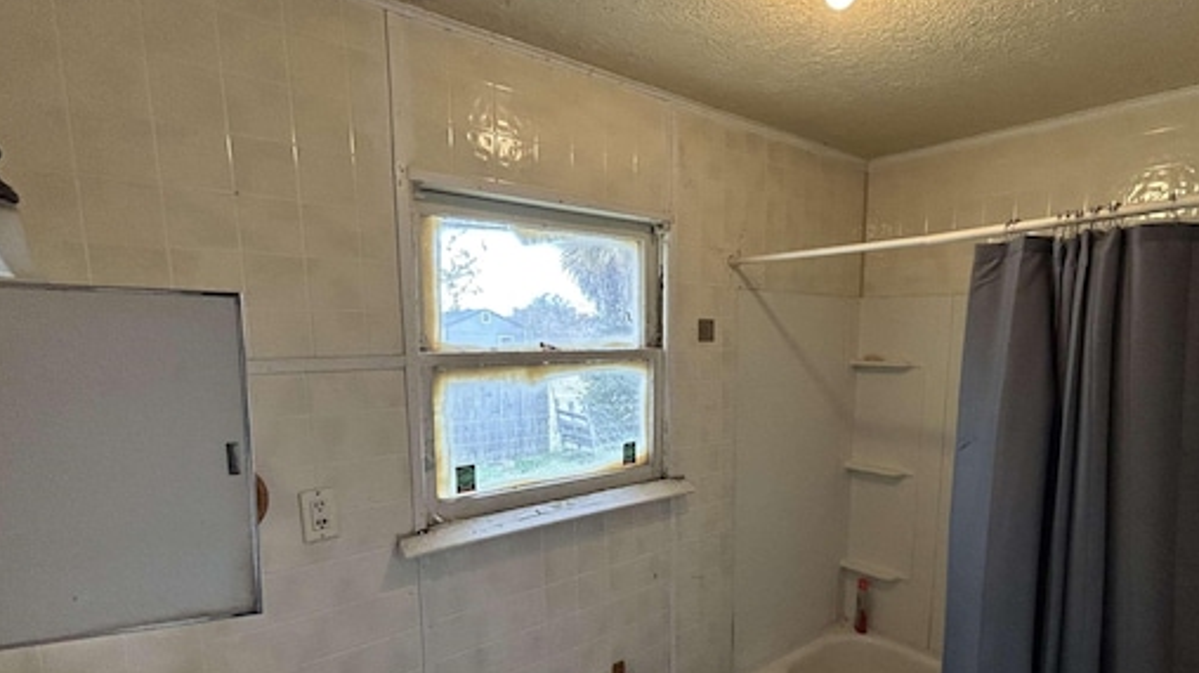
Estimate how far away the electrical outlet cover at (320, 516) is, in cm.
134.0
